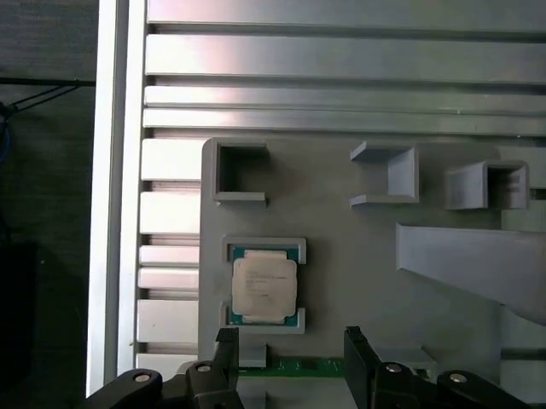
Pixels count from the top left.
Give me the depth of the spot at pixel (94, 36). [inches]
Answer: 44.7 inches
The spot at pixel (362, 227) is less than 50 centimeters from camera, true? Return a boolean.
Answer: true
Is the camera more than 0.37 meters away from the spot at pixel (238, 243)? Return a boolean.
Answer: false
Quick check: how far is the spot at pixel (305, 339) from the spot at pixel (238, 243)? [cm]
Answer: 8.5 centimeters
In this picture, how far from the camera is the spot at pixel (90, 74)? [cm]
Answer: 113.0 centimeters
